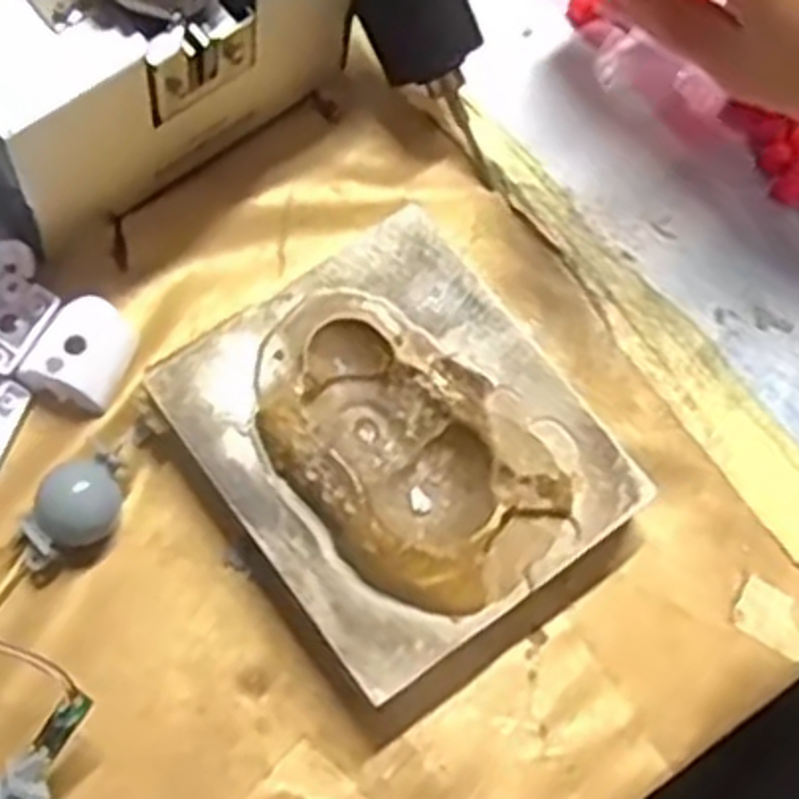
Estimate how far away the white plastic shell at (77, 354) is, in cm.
35.7
